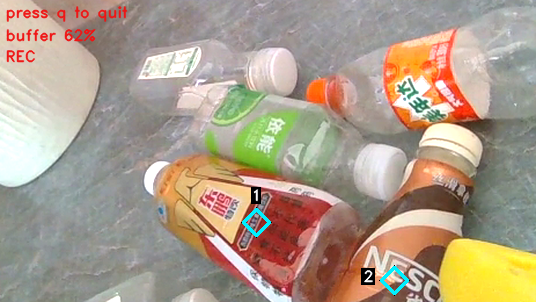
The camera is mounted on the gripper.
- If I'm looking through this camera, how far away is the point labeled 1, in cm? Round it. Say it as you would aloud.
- twenty-six centimetres
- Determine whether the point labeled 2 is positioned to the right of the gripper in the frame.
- yes
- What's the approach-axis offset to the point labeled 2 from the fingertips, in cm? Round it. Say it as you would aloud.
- eight centimetres
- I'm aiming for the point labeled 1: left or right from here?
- right
